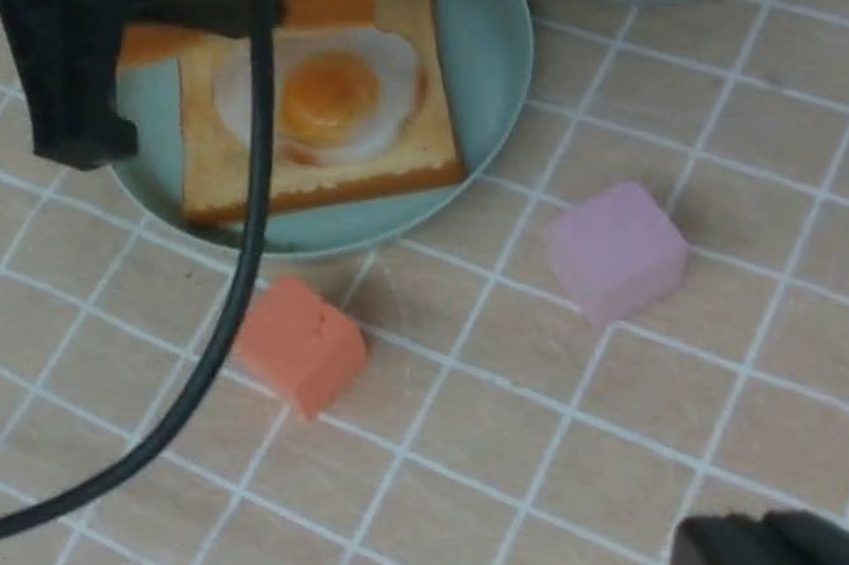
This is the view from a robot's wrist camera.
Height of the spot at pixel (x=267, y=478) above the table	0 centimeters
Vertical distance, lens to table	40 centimeters
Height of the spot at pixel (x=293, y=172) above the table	2 centimeters
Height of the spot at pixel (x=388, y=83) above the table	2 centimeters
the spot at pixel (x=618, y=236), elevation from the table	3 centimeters
